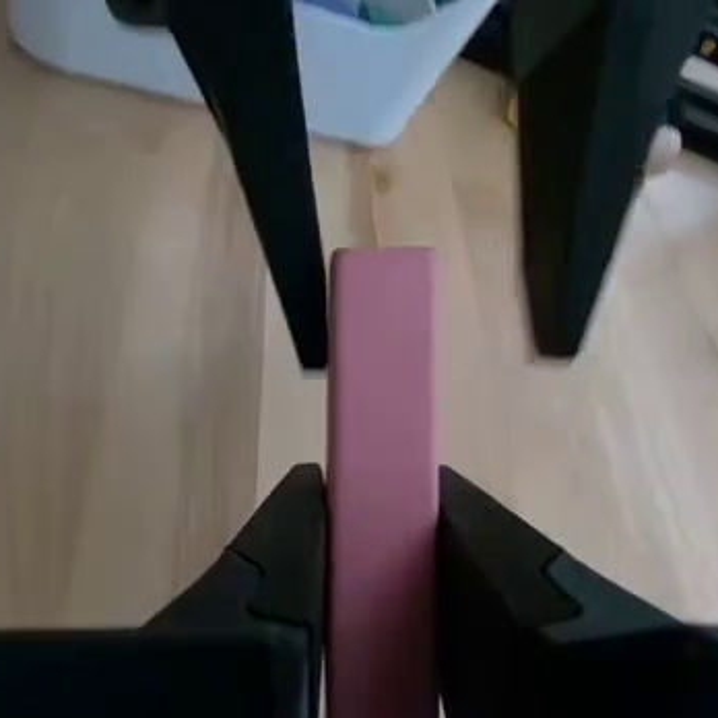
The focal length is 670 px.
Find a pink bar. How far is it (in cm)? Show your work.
Pixel: (382, 502)
Edge pixels: (328, 495), (435, 496)
Span in the image = √((435 - 328)² + (496 - 495)²) = 107 px
True span ≈ 1.4 cm
Distance from the camera = focal length × true span / span in the image = 670 × 1.4 / 107 = 8.8 cm
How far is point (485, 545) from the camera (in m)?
0.074
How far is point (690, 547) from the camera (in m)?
0.248
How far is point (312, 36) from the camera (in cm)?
26.6
